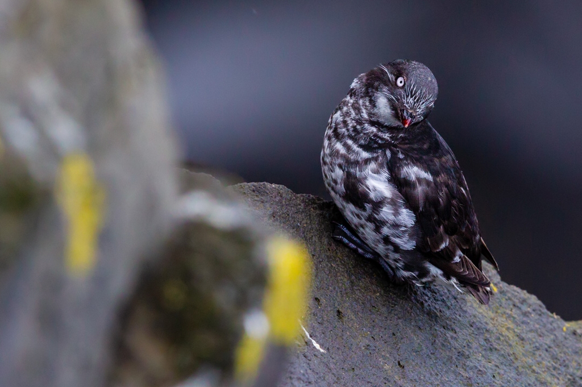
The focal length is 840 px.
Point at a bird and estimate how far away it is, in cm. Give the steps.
Position in the image: (403, 183)
Opposite edges: (361, 75), (479, 302)
Size in pixels = sqrt((479 - 361)**2 + (302 - 75)**2) = 256 px
Real size ~ 13.2 cm
Depth = focal length * real size / size in pixels = 840 * 13.2 / 256 = 43.3 cm
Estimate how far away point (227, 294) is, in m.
0.262
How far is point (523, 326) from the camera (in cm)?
47.5
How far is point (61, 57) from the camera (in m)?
0.248
